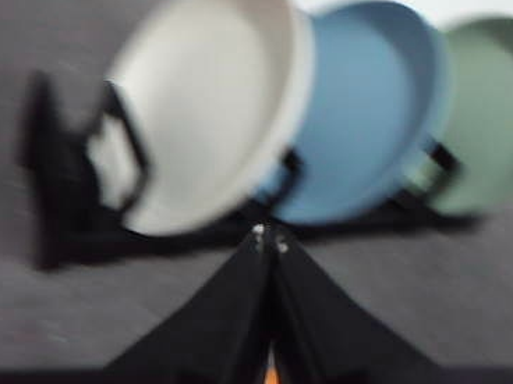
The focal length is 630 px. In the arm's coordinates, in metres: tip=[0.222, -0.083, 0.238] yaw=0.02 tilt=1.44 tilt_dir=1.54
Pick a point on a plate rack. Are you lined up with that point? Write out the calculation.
Plate rack: at (63, 188)
Where the gripper would land, going straight down: below the image
Error right in the image ≈ -0.074 m
Error up in the image ≈ 0.204 m
Image right, in the arm's axes = (cos(yaw), sin(yaw)) = (cos(0.02), sin(0.02)) = (1.000, 0.020)
Image up, in the arm's axes = (-sin(yaw), cos(yaw)) = (-0.020, 1.000)
Move = error right · image right + error up · image up = -0.074 · (1.000, 0.020) + 0.204 · (-0.020, 1.000) = (-0.078, 0.203) m
Goal = tip + move = (0.222, -0.083) + (-0.078, 0.203) = (0.144, 0.120) m
Distance to move = √((-0.078)² + 0.203²) = 0.217 m
Lined up (within 0.02 m)? 0.217 ≥ 0.02, so no
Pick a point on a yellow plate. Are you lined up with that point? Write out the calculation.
Yellow plate: at (211, 99)
Where the gripper would land, going straight down: below the image
Error right in the image ≈ -0.002 m
Error up in the image ≈ 0.315 m
Image right, in the arm's axes = (cos(yaw), sin(yaw)) = (cos(0.02), sin(0.02)) = (1.000, 0.020)
Image up, in the arm's axes = (-sin(yaw), cos(yaw)) = (-0.020, 1.000)
Move = error right · image right + error up · image up = -0.002 · (1.000, 0.020) + 0.315 · (-0.020, 1.000) = (-0.008, 0.315) m
Goal = tip + move = (0.222, -0.083) + (-0.008, 0.315) = (0.214, 0.232) m
Distance to move = √((-0.008)² + 0.315²) = 0.315 m
Lined up (within 0.02 m)? 0.315 ≥ 0.02, so no
